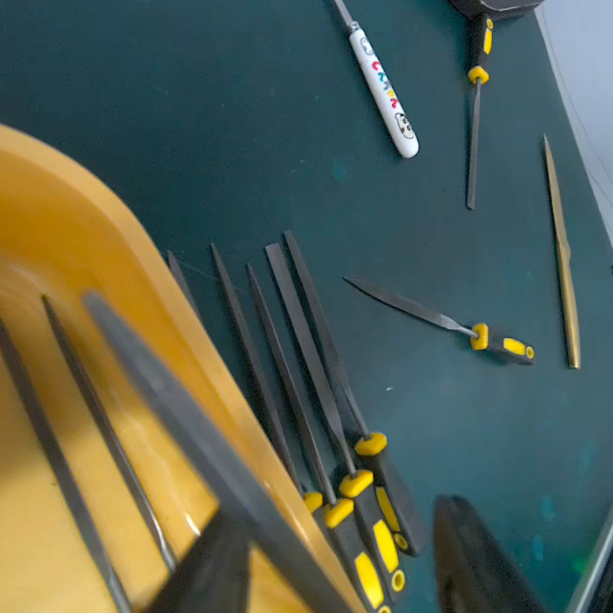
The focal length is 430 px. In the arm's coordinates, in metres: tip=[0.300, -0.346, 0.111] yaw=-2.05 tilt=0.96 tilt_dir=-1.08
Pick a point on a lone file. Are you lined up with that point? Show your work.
Lone file: at (437, 318)
Going straight down, the gripper lands at: (273, 500)
Gap right in the image ≈ 0.149 m
Gap up in the image ≈ 0.076 m
Image right, in the arm's axes = (cos(yaw), sin(yaw)) = (cos(-2.05), sin(-2.05)) = (-0.461, -0.887)
Image up, in the arm's axes = (-sin(yaw), cos(yaw)) = (0.887, -0.461)
Move = gap right * image right + gap up * image up = 0.149 * (-0.461, -0.887) + 0.076 * (0.887, -0.461) = (-0.001, -0.167) m
Target = tip + move = (0.300, -0.346) + (-0.001, -0.167) = (0.299, -0.513) m
Length of the move = sqrt((-0.001)^2 + (-0.167)^2) = 0.167 m
Lined up (within 0.02 m)? 0.167 >= 0.02, so no
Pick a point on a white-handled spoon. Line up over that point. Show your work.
White-handled spoon: at (377, 76)
Going straight down, the gripper lands at: (273, 500)
Gap right in the image ≈ 0.091 m
Gap up in the image ≈ 0.214 m
Image right, in the arm's axes = (cos(yaw), sin(yaw)) = (cos(-2.05), sin(-2.05)) = (-0.461, -0.887)
Image up, in the arm's axes = (-sin(yaw), cos(yaw)) = (0.887, -0.461)
Move = gap right * image right + gap up * image up = 0.091 * (-0.461, -0.887) + 0.214 * (0.887, -0.461) = (0.148, -0.179) m
Target = tip + move = (0.300, -0.346) + (0.148, -0.179) = (0.448, -0.525) m
Length of the move = sqrt(0.148^2 + (-0.179)^2) = 0.232 m
Lined up before the move (within 0.02 m)? 0.232 >= 0.02, so no
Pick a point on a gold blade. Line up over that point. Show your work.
Gold blade: at (563, 261)
Going straight down, the gripper lands at: (273, 500)
Gap right in the image ≈ 0.326 m
Gap up in the image ≈ 0.148 m
Image right, in the arm's axes = (cos(yaw), sin(yaw)) = (cos(-2.05), sin(-2.05)) = (-0.461, -0.887)
Image up, in the arm's axes = (-sin(yaw), cos(yaw)) = (0.887, -0.461)
Move = gap right * image right + gap up * image up = 0.326 * (-0.461, -0.887) + 0.148 * (0.887, -0.461) = (-0.019, -0.357) m
Target = tip + move = (0.300, -0.346) + (-0.019, -0.357) = (0.281, -0.703) m
Length of the move = sqrt((-0.019)^2 + (-0.357)^2) = 0.358 m
Lined up before the move (within 0.02 m)? 0.358 >= 0.02, so no
